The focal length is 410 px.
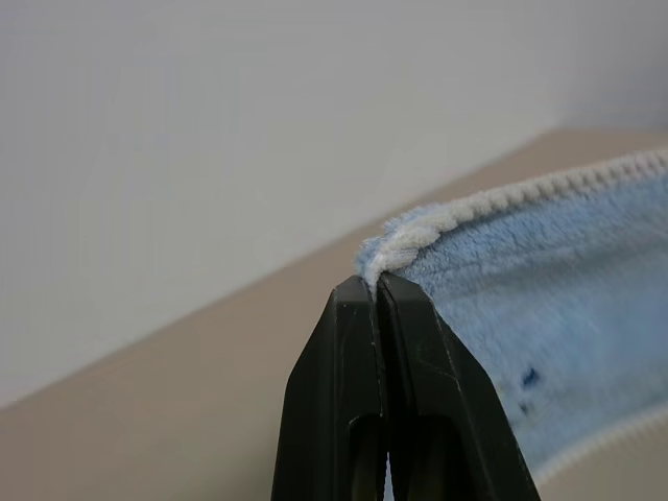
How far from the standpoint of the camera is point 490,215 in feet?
0.338

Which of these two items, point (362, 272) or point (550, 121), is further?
point (550, 121)

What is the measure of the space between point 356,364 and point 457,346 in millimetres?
19

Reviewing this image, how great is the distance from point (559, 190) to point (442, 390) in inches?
2.72

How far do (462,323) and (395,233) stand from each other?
3.8cm

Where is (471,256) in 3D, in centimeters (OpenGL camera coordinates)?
(3.4, -0.1, -10.3)

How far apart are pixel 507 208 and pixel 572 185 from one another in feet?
0.059

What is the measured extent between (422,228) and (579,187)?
0.044 meters

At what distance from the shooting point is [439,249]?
0.100m

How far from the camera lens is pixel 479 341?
117mm

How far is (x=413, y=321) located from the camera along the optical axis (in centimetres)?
7.3

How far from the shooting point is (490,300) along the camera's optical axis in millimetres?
115

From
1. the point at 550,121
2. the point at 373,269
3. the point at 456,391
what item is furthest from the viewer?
the point at 550,121

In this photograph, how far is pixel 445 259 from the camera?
0.330 feet

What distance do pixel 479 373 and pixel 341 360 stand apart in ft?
0.076

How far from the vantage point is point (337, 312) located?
75 mm

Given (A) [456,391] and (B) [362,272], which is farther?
(B) [362,272]

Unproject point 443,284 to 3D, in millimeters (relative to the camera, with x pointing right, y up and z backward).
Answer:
(27, -8, -104)

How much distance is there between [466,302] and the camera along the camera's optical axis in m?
0.112

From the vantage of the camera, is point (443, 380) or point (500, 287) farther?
point (500, 287)

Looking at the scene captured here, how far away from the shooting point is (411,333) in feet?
0.230

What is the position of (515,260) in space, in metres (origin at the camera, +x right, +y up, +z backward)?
(0.048, -0.002, -0.110)

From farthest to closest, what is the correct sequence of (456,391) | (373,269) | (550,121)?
1. (550,121)
2. (373,269)
3. (456,391)
